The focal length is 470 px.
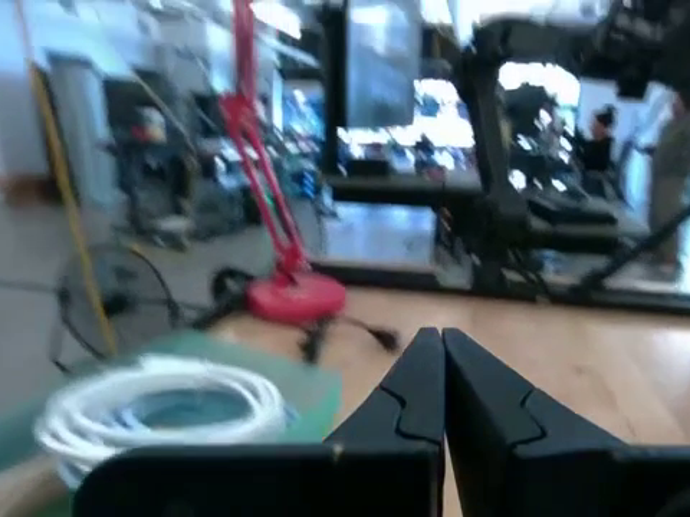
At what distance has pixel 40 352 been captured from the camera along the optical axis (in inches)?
102.10

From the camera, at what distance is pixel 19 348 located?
2.656 meters

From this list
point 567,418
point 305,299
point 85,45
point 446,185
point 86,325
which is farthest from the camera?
point 85,45

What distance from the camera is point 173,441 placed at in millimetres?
297

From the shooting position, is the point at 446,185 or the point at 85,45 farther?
the point at 85,45

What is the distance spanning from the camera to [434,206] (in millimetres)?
1085

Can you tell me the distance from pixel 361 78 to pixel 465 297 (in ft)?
2.155

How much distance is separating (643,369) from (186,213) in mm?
4892

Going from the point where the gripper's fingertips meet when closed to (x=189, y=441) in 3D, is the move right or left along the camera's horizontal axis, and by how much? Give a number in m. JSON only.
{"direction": "left", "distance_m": 0.117}

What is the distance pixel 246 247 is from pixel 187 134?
1.417 meters

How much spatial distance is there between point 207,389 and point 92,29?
563.3cm

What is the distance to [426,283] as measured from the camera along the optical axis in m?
0.780

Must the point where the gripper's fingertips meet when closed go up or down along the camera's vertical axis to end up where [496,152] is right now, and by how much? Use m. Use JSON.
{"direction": "up", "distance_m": 0.187}

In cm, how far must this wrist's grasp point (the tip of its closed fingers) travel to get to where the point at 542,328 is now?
58.8

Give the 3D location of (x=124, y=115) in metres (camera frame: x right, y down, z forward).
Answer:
(-2.121, -1.388, 4.754)

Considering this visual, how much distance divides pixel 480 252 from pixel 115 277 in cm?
207.1

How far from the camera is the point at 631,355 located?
0.543 metres

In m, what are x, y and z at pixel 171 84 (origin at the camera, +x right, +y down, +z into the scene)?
(-1.835, -1.871, 5.200)

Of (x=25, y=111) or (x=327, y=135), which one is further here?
(x=25, y=111)

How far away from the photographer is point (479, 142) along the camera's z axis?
0.724 metres

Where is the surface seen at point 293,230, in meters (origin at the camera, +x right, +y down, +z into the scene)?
(-0.074, -0.042, 0.712)

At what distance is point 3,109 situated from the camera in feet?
17.325

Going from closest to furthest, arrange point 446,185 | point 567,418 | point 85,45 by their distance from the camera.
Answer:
point 567,418 < point 446,185 < point 85,45

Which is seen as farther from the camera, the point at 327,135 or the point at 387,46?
the point at 387,46

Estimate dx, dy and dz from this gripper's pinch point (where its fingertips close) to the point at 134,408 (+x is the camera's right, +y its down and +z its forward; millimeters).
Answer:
(-174, 89, 247)

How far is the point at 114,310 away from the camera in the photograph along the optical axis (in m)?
2.325

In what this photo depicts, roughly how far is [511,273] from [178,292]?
2.929 meters
